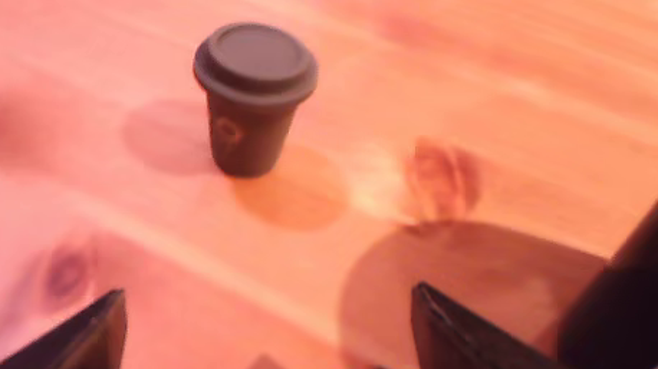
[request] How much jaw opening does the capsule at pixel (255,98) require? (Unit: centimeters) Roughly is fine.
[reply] About 3 cm
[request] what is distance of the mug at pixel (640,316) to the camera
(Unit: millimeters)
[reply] About 141 mm
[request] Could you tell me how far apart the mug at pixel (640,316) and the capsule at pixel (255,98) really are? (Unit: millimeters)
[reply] About 105 mm
